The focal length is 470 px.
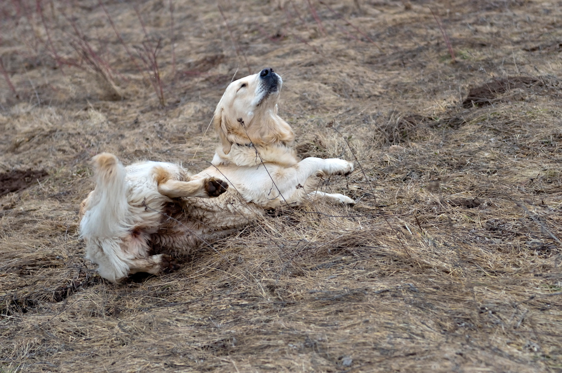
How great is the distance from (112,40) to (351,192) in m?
9.64

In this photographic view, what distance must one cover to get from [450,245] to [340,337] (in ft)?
3.62

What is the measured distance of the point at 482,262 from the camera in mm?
2844

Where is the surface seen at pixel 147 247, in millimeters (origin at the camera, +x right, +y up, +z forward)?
(-1033, -470, 3639)

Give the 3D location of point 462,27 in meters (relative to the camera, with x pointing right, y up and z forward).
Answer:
(3.08, 2.70, 8.03)

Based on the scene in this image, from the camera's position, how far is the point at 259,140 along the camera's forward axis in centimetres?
416

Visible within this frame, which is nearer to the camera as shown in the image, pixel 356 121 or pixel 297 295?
pixel 297 295

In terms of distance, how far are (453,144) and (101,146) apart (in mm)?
4798

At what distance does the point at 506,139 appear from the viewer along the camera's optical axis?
181 inches

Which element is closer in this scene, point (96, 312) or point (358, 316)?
point (358, 316)

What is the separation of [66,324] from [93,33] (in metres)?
11.2

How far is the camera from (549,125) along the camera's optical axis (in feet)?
14.9

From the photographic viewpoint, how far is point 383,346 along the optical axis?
2311mm

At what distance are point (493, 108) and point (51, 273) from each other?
468 cm

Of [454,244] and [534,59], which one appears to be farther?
[534,59]

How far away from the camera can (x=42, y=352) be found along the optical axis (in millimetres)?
2971

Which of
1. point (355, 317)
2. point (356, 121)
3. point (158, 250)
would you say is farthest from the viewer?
point (356, 121)

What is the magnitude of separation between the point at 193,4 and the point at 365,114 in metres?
8.64

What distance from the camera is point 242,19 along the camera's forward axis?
1098 cm

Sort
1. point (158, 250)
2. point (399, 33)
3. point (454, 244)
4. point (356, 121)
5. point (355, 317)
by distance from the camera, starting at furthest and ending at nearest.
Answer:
point (399, 33), point (356, 121), point (158, 250), point (454, 244), point (355, 317)

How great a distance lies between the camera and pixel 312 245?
3361mm

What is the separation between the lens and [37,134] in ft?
24.3

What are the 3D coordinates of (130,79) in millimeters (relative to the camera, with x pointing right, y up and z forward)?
(-2990, 2121, 9352)
